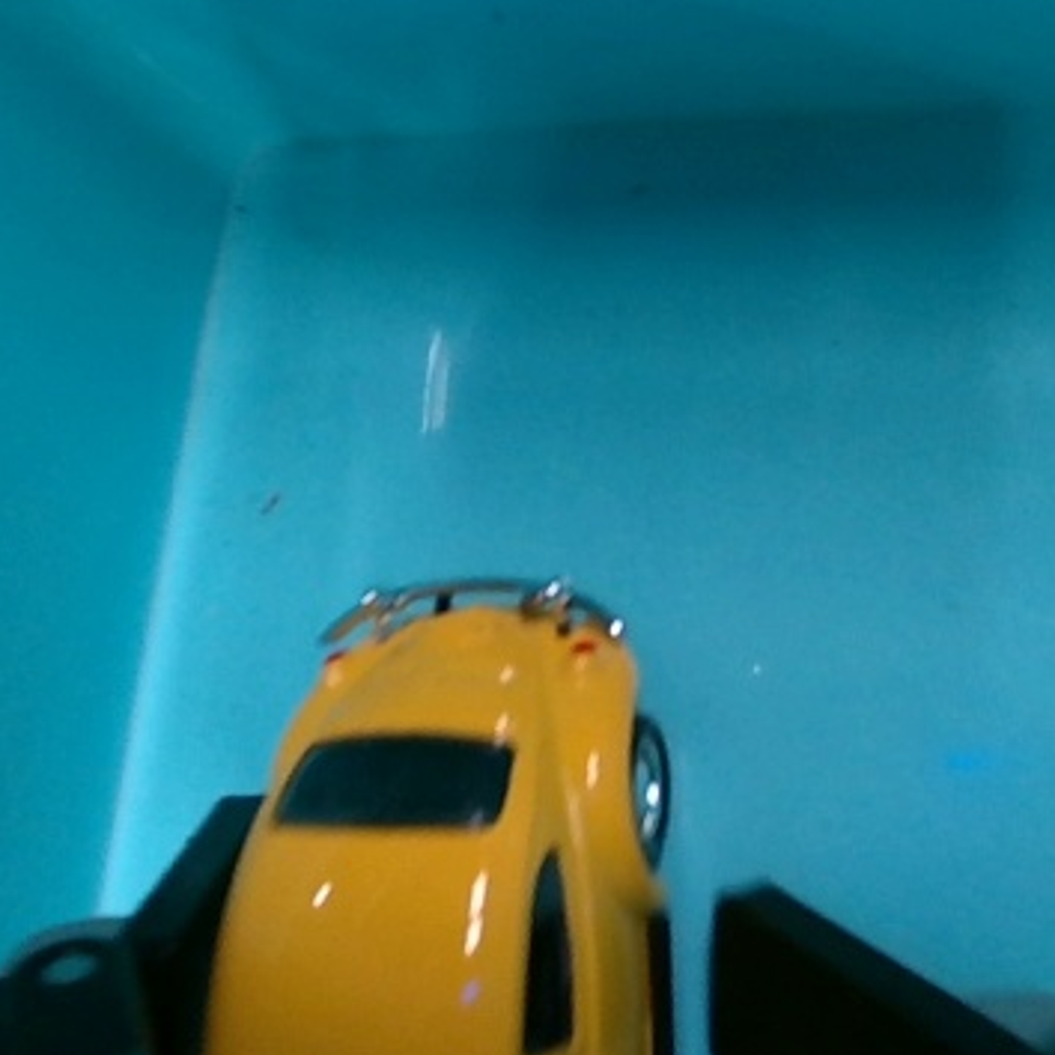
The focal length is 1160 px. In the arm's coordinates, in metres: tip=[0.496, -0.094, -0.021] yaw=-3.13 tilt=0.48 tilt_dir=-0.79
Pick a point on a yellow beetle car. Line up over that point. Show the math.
Yellow beetle car: pixel (442, 967)
Where the gripper would land: (521, 856)
Offset right in the image ≈ 0.021 m (measured in the arm's xy plane; from this camera angle, the point appears left of the landing spot)
Offset up in the image ≈ 0.000 m
Image right, in the arm's axes = (cos(yaw), sin(yaw)) = (cos(-3.13), sin(-3.13)) = (-1.000, -0.012)
Image up, in the arm's axes = (-sin(yaw), cos(yaw)) = (0.012, -1.000)
Move = offset right * image right + offset up * image up = 0.021 * (-1.000, -0.012) + 0.000 * (0.012, -1.000) = (-0.021, 0.000) m
New position = tip + move = (0.496, -0.094) + (-0.021, 0.000) = (0.475, -0.094) m
Length of the move = sqrt((-0.021)^2 + 0.000^2) = 0.021 m
Already lined up (within 0.02 m)? 0.021 >= 0.02, so no
